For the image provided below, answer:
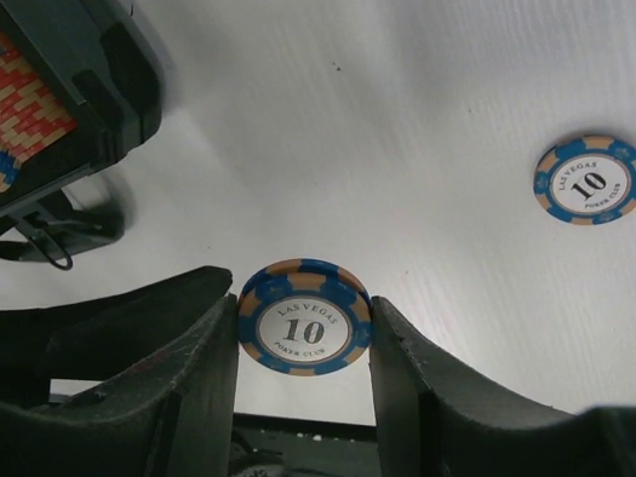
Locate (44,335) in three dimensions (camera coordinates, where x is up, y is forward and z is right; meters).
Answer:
(-0.040, 0.192, -0.112)

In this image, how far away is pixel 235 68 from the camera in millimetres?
218

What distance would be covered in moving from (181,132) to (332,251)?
0.344 ft

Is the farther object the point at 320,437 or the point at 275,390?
the point at 320,437

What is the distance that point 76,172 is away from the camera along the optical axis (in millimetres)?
223

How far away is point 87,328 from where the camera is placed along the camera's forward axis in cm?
19.3

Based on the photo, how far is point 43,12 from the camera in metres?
0.185

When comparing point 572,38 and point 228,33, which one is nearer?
point 572,38

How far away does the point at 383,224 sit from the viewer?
244mm

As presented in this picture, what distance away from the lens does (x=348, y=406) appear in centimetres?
6.8

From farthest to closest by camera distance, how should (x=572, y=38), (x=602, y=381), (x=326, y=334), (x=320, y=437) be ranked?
1. (x=320, y=437)
2. (x=602, y=381)
3. (x=572, y=38)
4. (x=326, y=334)

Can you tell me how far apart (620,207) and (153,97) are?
207 mm

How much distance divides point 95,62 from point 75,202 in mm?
160

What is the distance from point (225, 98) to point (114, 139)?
0.057m

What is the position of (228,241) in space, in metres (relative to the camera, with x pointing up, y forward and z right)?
(-0.002, 0.297, -0.056)

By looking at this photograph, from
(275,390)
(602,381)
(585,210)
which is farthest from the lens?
(602,381)

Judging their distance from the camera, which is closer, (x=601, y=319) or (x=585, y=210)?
(x=585, y=210)

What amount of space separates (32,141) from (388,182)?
0.516 ft

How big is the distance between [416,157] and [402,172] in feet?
0.033

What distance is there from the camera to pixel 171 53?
226 mm

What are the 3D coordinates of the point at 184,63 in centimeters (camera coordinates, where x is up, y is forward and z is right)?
(8.4, 22.6, -6.4)

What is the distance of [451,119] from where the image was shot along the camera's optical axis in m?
0.196

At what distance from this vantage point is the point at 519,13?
16.3 centimetres
